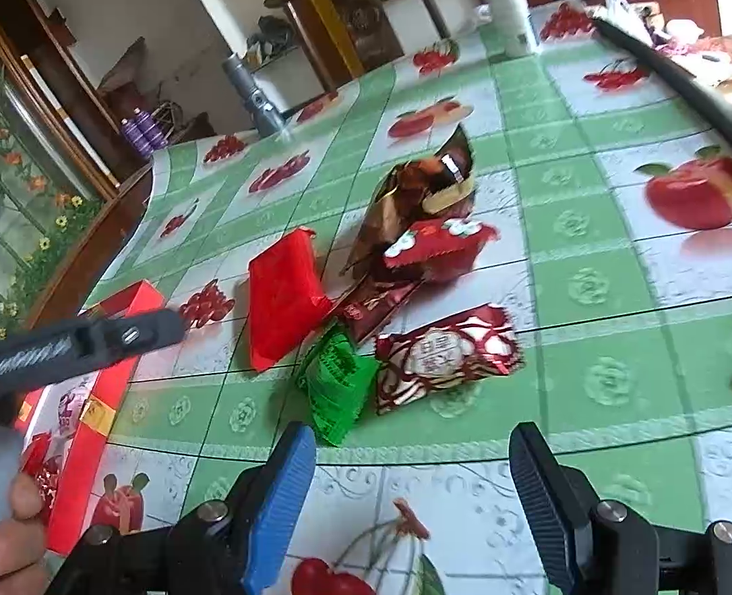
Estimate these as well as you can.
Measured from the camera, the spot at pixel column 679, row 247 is 0.16 m away.
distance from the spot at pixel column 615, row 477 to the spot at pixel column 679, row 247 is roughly 0.12 m
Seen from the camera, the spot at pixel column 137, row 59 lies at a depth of 1.41 m.
